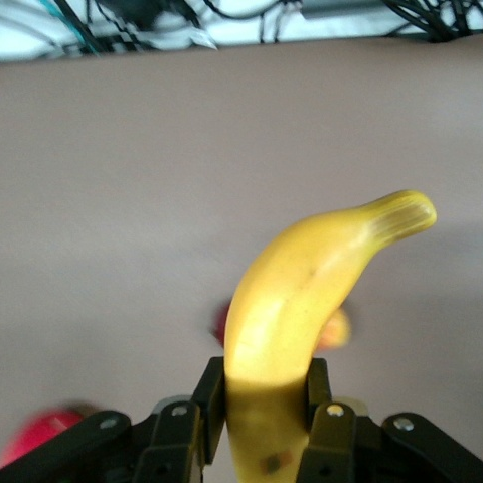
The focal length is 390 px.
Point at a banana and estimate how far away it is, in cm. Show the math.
Pixel: (304, 274)
Endpoints: (231, 447), (362, 205)
Apparent span = √((362 − 231)² + (447 − 205)²) = 275 px
True span ≈ 10.4 cm
Depth = focal length × true span / apparent span = 390 × 10.4 / 275 = 14.7 cm
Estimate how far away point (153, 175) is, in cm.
40.0
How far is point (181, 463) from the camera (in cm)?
8.7
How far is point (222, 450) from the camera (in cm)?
38.9
